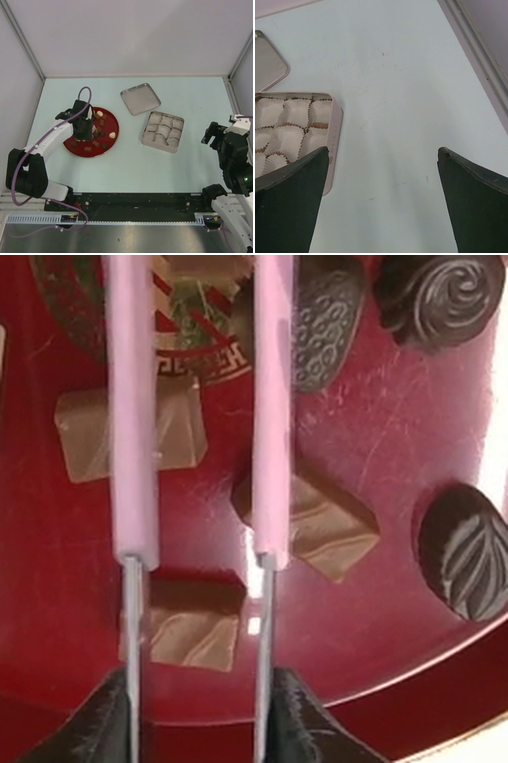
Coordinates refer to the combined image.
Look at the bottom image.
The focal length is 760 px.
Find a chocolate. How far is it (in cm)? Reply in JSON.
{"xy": [448, 280], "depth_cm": 16.7}
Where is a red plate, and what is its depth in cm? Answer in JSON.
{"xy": [14, 651], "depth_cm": 22.7}
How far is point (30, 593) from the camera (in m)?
0.219
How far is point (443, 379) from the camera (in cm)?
19.3
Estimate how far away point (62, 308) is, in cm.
18.4
